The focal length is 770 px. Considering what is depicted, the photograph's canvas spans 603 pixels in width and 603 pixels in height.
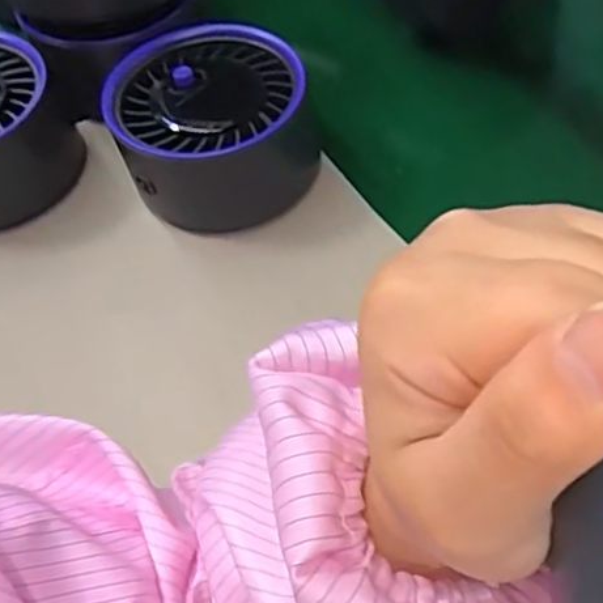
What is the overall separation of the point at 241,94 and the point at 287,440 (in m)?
0.429

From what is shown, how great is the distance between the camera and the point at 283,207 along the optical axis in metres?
0.587

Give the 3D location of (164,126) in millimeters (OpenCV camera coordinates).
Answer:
(-90, -117, 578)

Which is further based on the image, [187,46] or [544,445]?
[187,46]

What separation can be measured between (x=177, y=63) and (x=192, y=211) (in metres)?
0.110

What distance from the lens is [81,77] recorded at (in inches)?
26.14

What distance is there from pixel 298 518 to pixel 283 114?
0.413m

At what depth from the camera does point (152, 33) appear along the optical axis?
63.1 centimetres

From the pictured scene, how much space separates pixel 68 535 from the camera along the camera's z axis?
0.275m

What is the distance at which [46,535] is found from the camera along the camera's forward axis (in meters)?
0.270

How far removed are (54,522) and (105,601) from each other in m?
0.032

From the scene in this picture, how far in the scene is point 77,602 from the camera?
0.266 m

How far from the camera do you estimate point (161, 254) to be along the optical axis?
62.2 cm

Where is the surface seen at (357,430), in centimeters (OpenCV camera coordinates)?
(1.6, 3.6, 20.8)

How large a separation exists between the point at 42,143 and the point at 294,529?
0.486m

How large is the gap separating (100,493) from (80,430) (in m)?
0.029

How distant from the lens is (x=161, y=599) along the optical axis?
283mm

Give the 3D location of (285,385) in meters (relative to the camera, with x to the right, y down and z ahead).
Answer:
(-0.003, 0.023, 0.206)

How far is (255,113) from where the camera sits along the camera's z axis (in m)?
0.567
